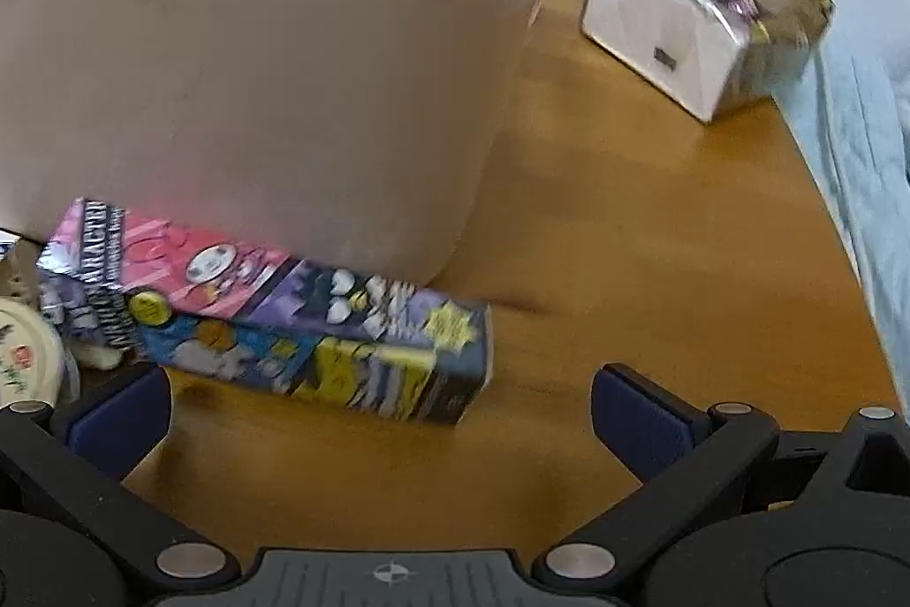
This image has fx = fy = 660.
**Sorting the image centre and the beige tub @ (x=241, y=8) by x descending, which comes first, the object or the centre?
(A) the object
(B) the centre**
B

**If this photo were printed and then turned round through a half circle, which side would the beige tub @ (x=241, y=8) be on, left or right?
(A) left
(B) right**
B

